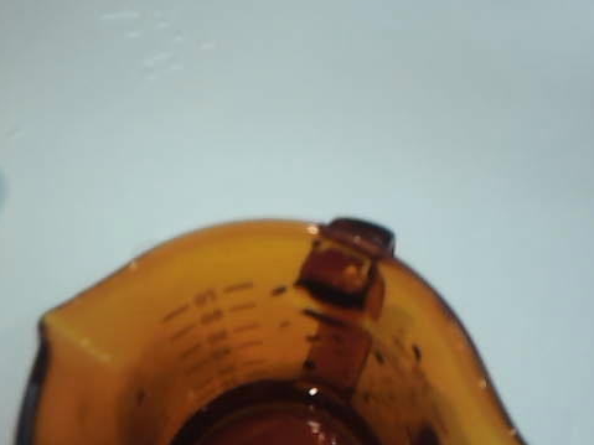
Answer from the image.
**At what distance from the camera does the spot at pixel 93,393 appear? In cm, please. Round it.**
8 centimeters

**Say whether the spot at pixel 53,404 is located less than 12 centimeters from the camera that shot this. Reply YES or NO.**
YES

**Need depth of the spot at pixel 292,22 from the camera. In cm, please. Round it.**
26 centimeters

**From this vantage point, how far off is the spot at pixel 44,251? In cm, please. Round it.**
17 centimeters

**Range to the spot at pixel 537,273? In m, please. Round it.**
0.16 meters

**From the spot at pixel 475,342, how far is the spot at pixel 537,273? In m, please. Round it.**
0.03 meters

